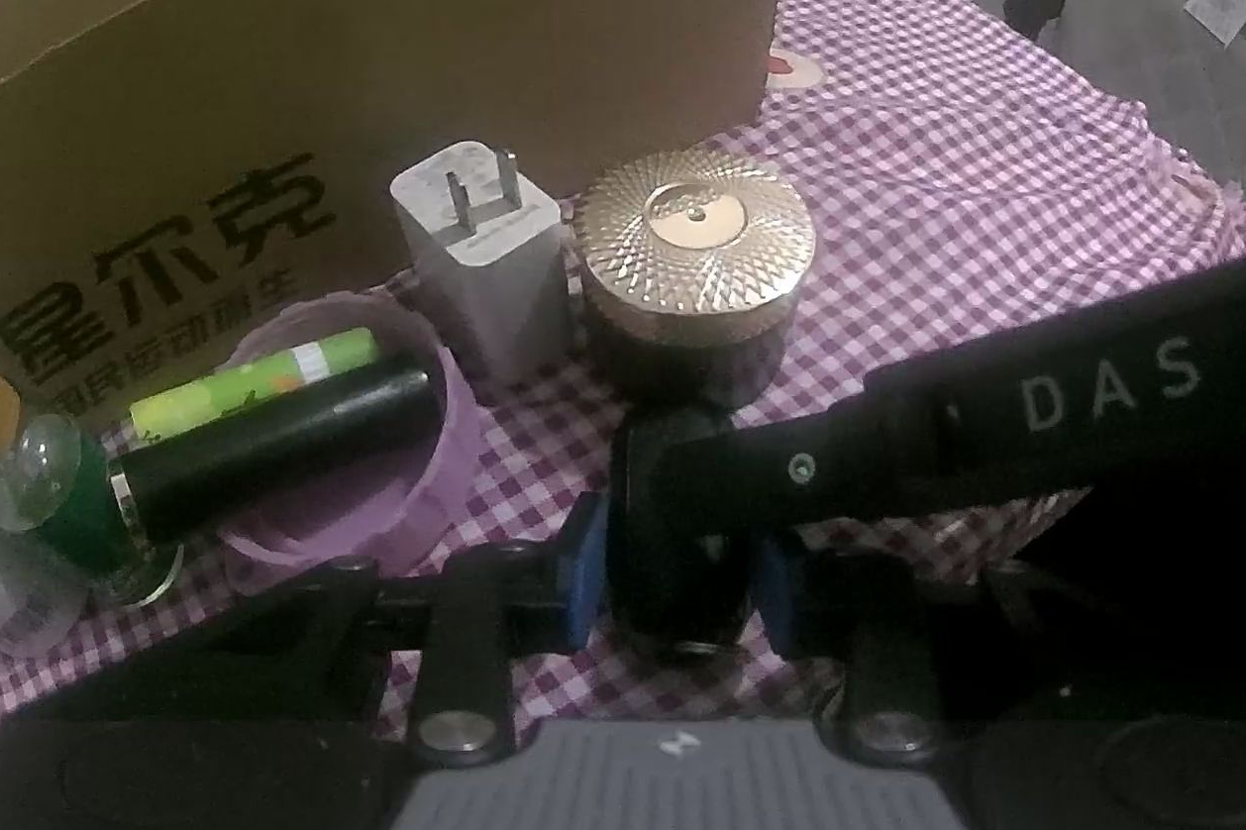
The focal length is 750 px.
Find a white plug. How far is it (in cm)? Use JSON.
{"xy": [484, 237], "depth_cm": 17.0}
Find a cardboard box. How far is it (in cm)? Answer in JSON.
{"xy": [150, 130], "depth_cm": 14.0}
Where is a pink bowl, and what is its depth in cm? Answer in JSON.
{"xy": [275, 536], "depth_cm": 15.7}
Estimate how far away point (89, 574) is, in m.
0.145
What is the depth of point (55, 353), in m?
0.154
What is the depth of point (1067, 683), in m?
0.066
